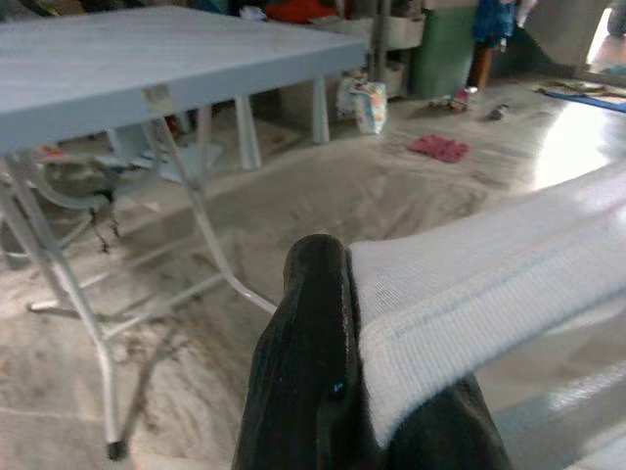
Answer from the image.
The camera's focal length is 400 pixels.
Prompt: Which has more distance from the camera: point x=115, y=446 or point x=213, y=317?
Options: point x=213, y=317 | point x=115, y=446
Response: point x=213, y=317

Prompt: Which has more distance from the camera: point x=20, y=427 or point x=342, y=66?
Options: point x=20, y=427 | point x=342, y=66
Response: point x=20, y=427

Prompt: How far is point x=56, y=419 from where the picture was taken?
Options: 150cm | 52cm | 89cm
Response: 89cm

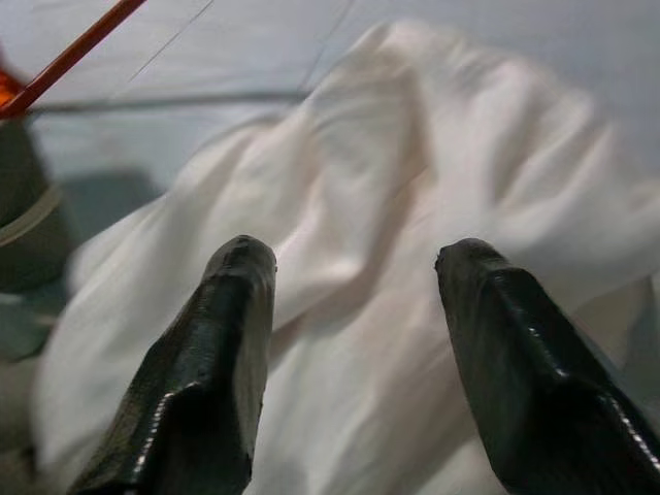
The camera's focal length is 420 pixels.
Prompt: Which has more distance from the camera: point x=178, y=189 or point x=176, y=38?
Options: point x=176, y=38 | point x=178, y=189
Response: point x=176, y=38

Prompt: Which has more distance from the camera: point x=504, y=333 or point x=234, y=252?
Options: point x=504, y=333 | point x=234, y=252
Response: point x=234, y=252

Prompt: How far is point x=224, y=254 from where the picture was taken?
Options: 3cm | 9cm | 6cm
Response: 9cm

